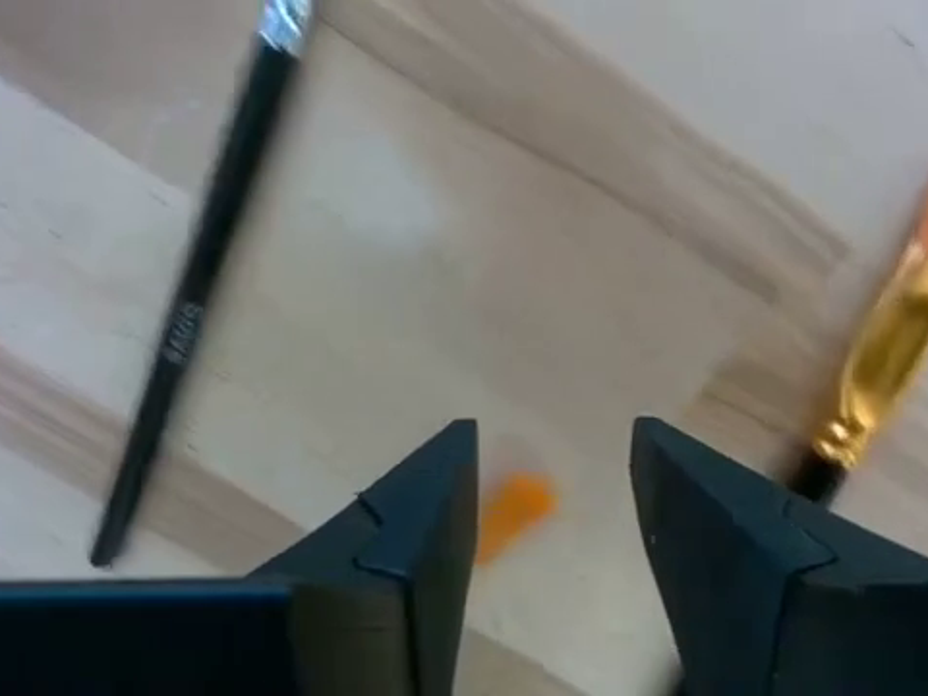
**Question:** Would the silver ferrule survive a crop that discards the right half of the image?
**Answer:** Yes

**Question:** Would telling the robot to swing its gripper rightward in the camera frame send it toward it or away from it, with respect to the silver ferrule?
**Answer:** Away from it

